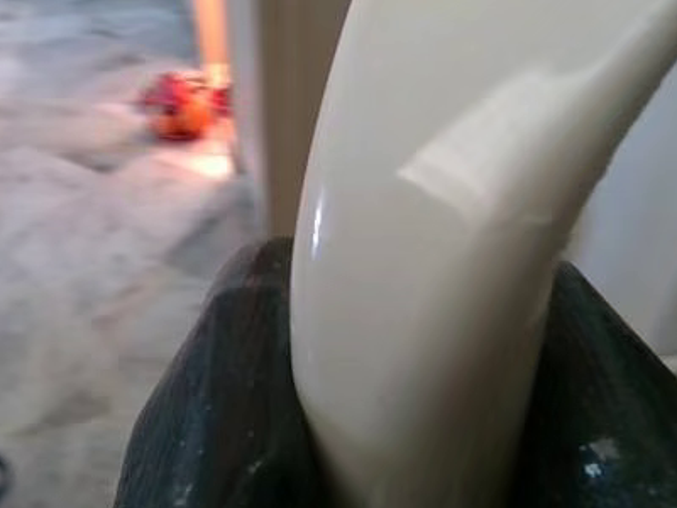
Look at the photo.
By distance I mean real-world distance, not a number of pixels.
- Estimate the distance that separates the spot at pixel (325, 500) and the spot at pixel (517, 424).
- ~1.8 cm
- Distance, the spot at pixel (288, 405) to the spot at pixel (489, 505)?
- ~2.1 cm
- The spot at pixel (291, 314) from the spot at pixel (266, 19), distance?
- ~98.9 cm
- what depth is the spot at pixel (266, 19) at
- ~98.5 cm
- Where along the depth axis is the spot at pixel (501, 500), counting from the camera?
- ~6.3 cm
